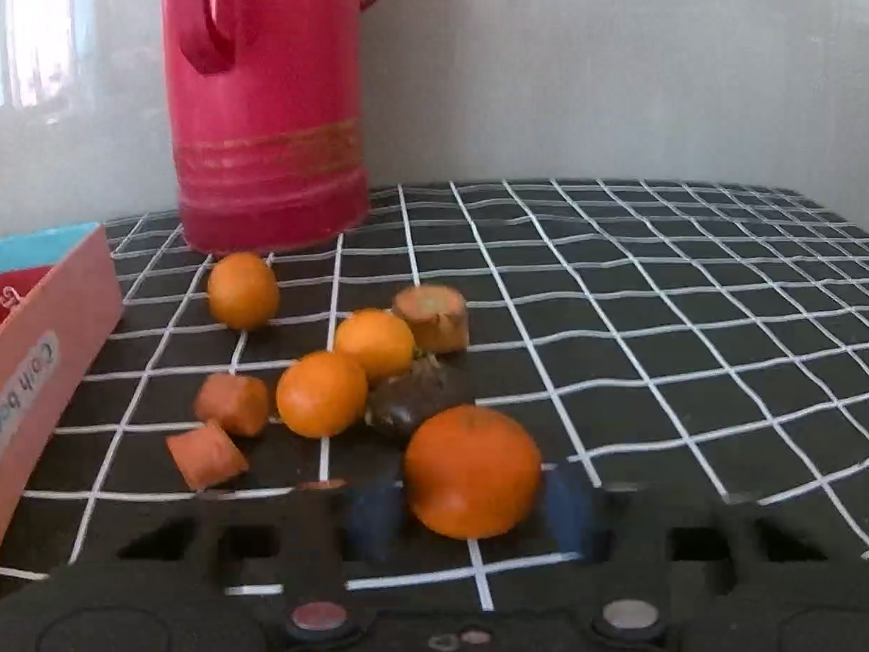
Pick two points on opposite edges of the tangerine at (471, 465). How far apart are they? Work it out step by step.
Real size ~ 3.8 cm
Opposite edges: (469, 538), (474, 406)
Size in the image = sqrt((474 - 469)**2 + (538 - 406)**2) = 132 px
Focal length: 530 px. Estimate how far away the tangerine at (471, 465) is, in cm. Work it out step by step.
Depth = focal length * real size / size in the image = 530 * 3.8 / 132 = 15.3 cm
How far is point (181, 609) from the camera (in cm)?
5.4
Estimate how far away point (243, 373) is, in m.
0.220
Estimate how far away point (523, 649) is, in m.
0.054
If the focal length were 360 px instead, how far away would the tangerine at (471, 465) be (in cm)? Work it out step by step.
Depth = focal length * real size / size in the image = 360 * 3.8 / 132 = 10.4 cm
